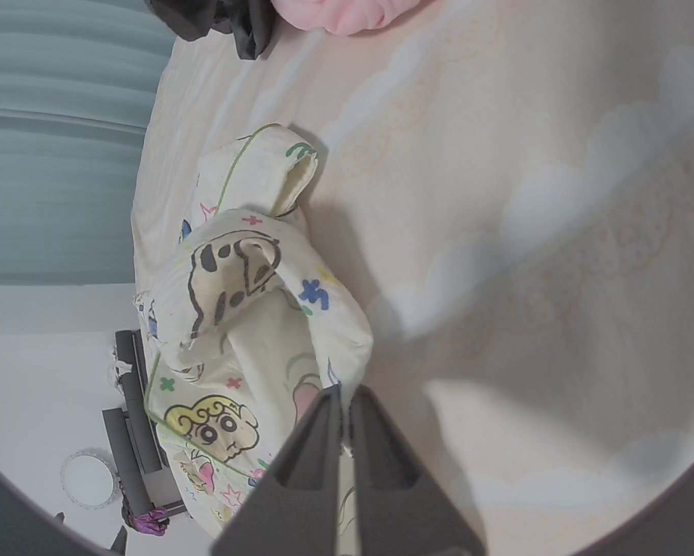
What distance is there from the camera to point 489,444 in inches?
2.71

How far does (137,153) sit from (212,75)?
1.407 metres

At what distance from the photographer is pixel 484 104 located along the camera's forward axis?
6.1 centimetres

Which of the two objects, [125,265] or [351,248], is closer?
[351,248]

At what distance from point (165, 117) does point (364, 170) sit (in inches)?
25.85

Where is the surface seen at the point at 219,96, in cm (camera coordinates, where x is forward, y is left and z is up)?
(20.5, 12.5, 17.5)

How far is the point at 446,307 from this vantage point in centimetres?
7.7

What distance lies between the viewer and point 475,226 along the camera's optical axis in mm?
69

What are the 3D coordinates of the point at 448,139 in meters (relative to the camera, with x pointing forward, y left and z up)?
(0.071, -0.031, 0.041)

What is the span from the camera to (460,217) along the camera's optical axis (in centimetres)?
7.1

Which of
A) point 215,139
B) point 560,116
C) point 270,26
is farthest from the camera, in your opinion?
point 215,139

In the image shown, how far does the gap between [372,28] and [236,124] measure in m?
0.136

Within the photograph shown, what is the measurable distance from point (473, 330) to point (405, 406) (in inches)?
1.48

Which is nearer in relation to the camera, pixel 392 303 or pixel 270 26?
pixel 392 303

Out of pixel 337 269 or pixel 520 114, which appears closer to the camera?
pixel 520 114

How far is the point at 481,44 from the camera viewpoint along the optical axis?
57 mm

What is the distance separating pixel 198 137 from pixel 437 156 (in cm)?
29.1

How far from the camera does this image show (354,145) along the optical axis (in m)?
0.095

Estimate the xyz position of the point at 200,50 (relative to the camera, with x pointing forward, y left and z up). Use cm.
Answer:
(28.8, 23.0, 35.1)

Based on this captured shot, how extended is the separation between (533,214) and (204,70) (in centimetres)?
39.8

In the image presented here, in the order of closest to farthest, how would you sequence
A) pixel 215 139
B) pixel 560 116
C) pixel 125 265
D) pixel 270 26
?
pixel 560 116
pixel 270 26
pixel 215 139
pixel 125 265

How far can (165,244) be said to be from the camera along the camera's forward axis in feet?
1.227

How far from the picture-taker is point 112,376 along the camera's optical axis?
1713mm
